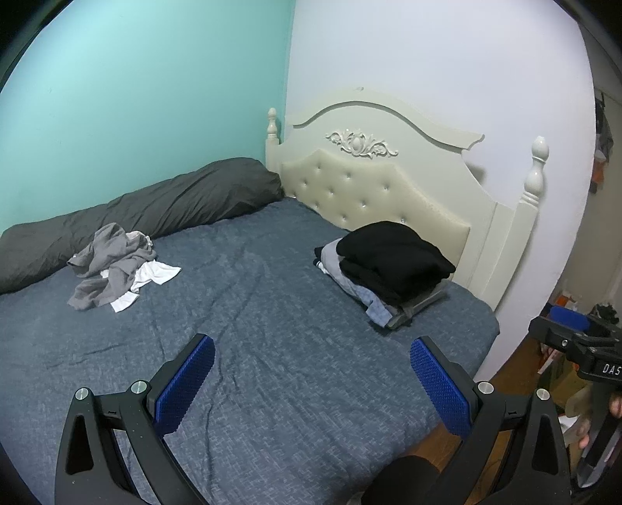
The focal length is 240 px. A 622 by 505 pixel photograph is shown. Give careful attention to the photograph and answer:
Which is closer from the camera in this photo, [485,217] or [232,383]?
[232,383]

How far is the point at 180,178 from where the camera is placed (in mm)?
1100

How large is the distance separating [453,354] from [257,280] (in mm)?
654

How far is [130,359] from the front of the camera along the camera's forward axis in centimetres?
44.5

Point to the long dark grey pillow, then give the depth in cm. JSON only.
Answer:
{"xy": [156, 210], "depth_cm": 95.2}

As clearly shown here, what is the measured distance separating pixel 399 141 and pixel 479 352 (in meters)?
0.771

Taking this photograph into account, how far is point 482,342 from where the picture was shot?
531 millimetres

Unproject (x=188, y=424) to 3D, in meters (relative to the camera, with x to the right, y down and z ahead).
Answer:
(-0.251, 0.338, 0.353)

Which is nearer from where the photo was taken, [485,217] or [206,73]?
[485,217]

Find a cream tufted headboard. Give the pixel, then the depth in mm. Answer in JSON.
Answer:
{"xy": [373, 187], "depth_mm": 935}

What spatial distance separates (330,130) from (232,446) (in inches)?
48.30

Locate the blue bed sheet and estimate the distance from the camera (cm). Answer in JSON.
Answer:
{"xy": [272, 311], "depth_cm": 67.9}

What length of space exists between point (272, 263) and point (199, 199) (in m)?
0.543

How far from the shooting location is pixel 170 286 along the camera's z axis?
0.722 m

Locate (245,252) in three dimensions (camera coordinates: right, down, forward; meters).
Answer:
(-0.263, -0.028, 0.947)

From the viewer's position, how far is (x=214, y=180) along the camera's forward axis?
44.51 inches

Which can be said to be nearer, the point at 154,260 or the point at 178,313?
the point at 178,313

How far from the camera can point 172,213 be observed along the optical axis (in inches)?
38.98

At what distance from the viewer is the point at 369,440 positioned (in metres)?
0.347

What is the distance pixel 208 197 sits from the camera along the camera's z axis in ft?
3.573
